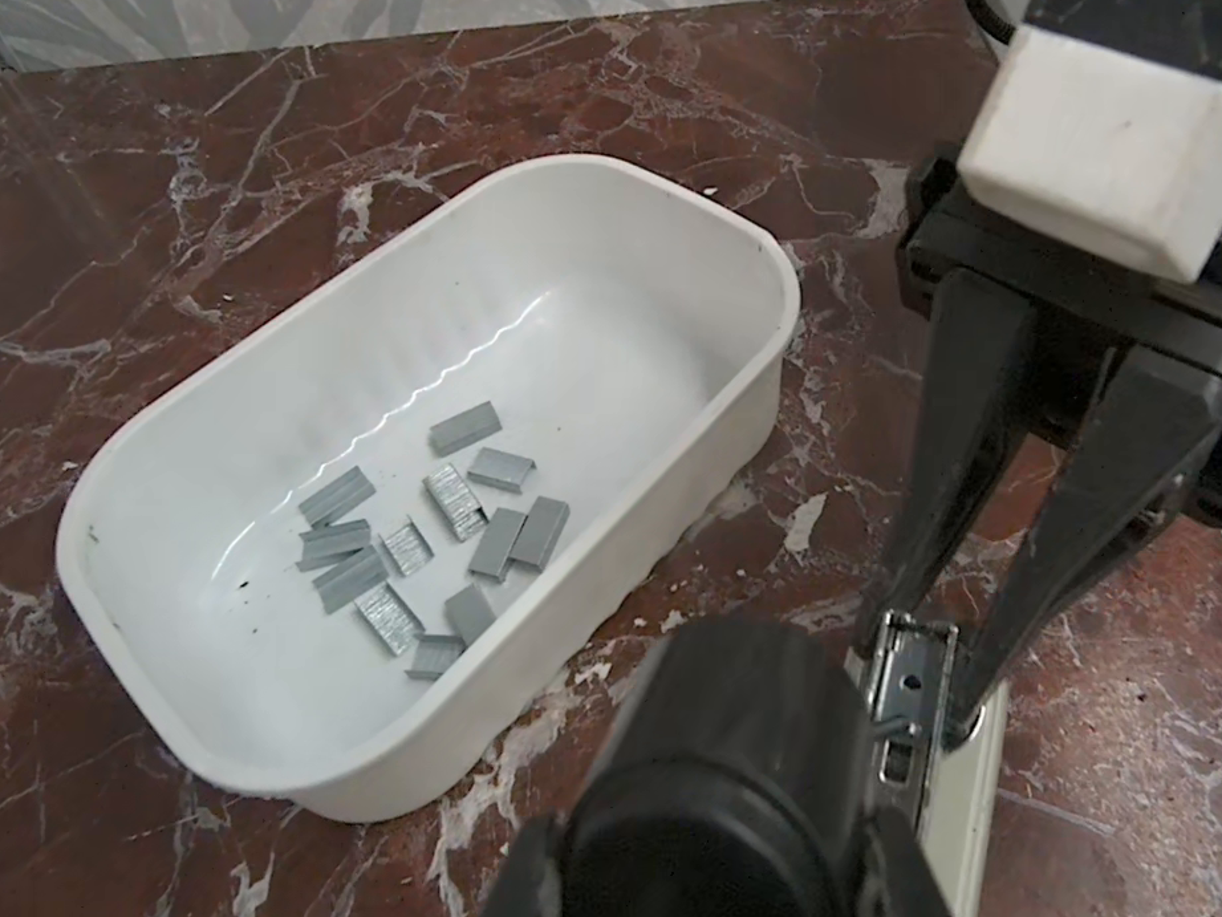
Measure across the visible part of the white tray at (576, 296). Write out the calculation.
Physical span: about 25.0 cm
Opposite edges: (164, 740), (674, 184)
Span in the image = sqrt((674 - 164)^2 + (740 - 184)^2) = 754 px
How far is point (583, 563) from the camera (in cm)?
26.4
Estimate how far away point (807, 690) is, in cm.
9.3
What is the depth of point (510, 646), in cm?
25.8
